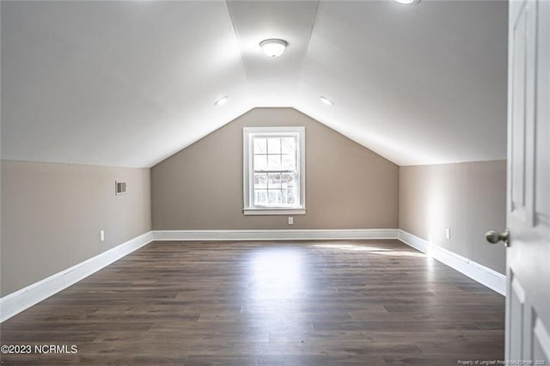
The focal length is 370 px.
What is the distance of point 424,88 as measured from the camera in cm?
304

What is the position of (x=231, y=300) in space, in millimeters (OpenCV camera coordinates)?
(-384, 1039, 3307)

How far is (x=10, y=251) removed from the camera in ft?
9.61

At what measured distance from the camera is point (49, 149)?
317 centimetres

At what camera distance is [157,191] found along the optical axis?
6.40m

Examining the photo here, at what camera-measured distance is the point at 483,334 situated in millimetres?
2562

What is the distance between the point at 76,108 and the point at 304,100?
3229mm

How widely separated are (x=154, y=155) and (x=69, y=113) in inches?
114

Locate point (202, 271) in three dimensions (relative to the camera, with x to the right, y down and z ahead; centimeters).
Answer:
(-84, 102, 434)

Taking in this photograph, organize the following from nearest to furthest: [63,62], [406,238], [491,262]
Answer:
[63,62], [491,262], [406,238]

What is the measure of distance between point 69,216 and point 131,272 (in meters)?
0.96

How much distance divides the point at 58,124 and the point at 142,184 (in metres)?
3.21

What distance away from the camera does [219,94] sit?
14.9 feet

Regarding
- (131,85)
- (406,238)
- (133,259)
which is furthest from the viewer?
(406,238)

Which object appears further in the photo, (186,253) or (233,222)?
(233,222)

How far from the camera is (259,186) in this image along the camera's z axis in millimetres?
6527

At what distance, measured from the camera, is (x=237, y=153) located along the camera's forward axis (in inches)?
253

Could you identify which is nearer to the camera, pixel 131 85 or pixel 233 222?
pixel 131 85

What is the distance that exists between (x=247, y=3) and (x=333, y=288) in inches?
102

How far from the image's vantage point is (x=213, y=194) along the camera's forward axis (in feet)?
21.1

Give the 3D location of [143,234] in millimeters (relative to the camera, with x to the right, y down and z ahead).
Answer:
(-2115, 825, 6027)

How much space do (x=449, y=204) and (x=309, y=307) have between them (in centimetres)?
245

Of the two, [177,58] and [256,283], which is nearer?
[177,58]
